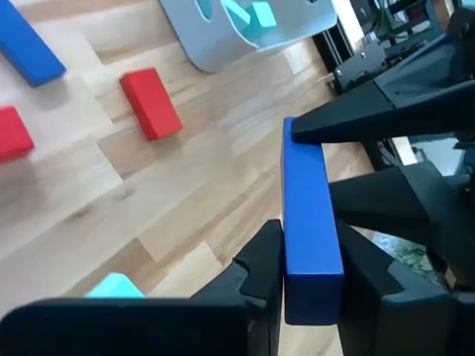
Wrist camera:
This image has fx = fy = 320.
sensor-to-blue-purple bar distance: 9.7 cm
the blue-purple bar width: 1.5 cm
